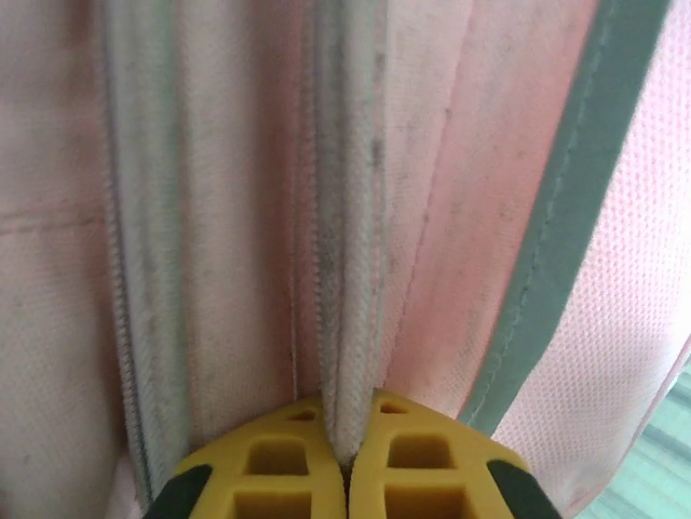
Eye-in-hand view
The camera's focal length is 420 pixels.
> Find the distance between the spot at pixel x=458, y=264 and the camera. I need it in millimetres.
89 mm.
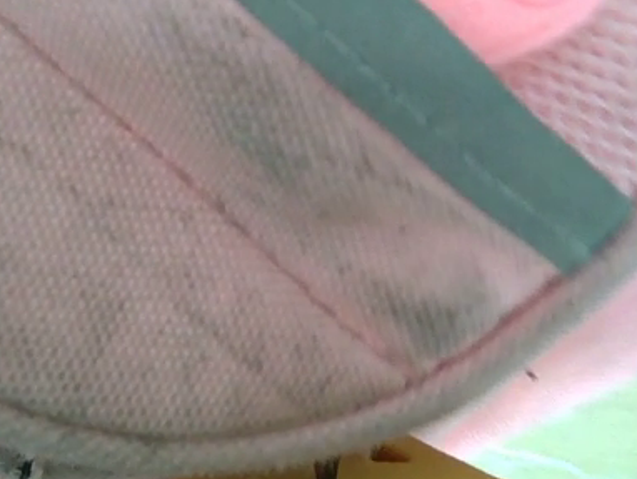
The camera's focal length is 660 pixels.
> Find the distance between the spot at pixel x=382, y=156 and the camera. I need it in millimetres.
64 mm.
